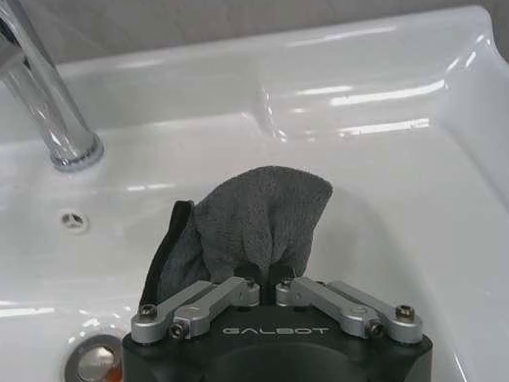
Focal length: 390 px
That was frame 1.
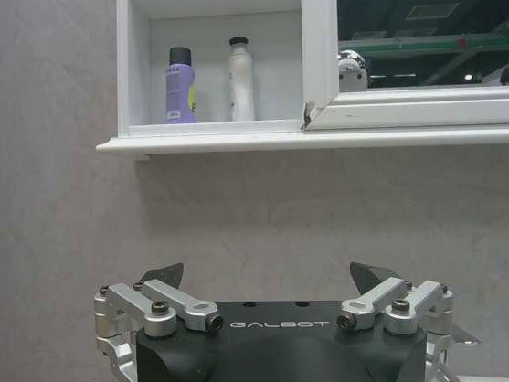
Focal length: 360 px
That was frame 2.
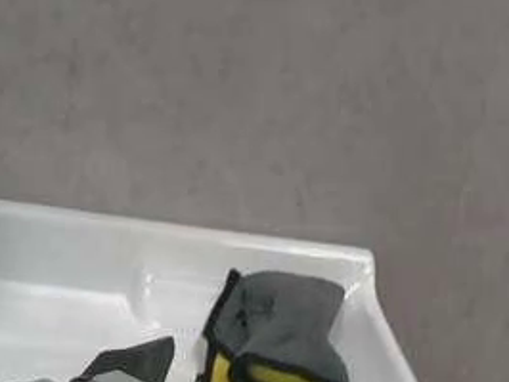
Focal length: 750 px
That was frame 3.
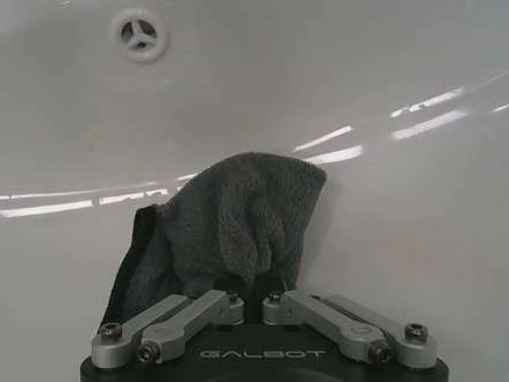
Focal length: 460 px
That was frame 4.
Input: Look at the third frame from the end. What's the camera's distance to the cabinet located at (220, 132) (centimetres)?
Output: 50.1cm.
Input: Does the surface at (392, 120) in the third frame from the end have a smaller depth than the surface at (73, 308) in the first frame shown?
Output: Nope.
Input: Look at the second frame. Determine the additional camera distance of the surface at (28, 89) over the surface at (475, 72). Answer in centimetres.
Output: 11.9cm.
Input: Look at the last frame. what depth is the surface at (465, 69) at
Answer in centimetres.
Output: 22.7cm.
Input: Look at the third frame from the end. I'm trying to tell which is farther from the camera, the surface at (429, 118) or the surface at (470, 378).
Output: The surface at (470, 378).
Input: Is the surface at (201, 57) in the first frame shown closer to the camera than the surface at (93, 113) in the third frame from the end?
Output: Yep.
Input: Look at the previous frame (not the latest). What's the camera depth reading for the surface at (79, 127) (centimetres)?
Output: 66.6cm.
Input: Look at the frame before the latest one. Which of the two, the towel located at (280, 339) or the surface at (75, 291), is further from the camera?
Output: The surface at (75, 291).
